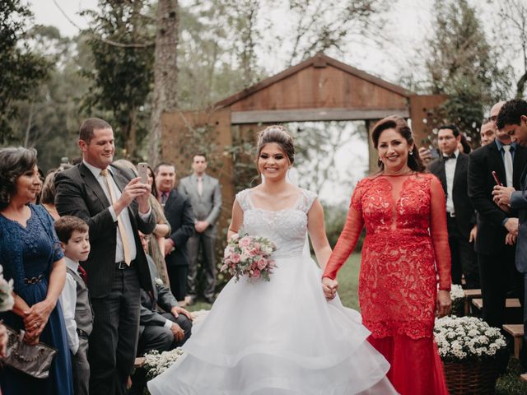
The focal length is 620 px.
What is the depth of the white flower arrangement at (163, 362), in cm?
490.2
